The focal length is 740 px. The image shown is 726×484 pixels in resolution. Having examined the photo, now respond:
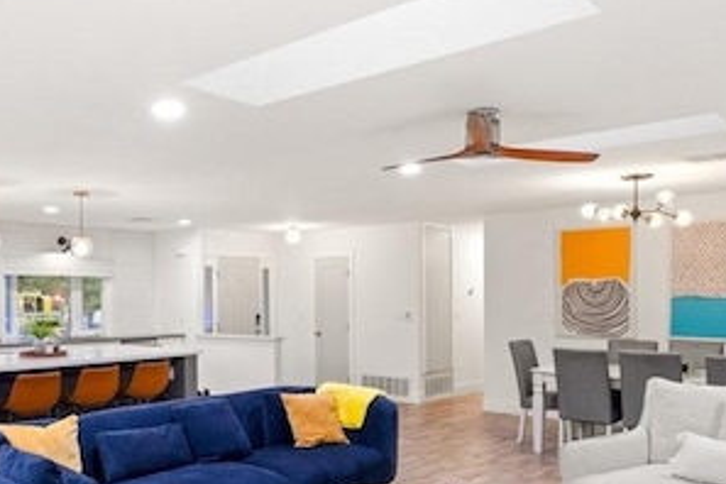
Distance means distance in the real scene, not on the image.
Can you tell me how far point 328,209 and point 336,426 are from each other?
13.1 ft

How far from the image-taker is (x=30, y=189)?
632 cm

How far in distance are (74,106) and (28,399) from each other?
8.55 feet

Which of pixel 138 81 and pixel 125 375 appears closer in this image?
pixel 138 81

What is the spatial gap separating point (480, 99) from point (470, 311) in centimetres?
745

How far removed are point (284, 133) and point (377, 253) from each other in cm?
601

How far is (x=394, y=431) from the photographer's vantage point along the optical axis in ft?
16.3

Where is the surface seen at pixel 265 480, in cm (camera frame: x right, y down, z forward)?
(-54, 132, 399)

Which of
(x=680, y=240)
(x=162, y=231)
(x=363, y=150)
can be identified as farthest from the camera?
(x=162, y=231)

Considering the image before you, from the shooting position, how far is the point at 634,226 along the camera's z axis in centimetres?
850

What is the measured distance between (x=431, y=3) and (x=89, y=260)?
7459 mm

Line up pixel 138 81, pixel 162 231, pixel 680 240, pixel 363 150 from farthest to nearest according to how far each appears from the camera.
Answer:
1. pixel 162 231
2. pixel 680 240
3. pixel 363 150
4. pixel 138 81

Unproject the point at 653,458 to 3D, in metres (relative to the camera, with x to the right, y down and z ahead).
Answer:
(1.66, 1.29, 4.63)

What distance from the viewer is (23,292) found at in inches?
347

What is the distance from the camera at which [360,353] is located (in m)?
10.6

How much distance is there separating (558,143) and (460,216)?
3.90 meters

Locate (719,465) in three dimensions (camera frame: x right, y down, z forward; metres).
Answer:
(1.78, 1.16, 4.09)

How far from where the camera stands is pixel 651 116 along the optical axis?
4.59 meters

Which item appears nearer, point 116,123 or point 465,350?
point 116,123

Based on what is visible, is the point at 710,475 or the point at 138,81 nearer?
the point at 138,81

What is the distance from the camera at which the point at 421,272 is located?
396 inches

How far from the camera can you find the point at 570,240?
893 centimetres

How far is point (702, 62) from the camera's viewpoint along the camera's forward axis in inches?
144
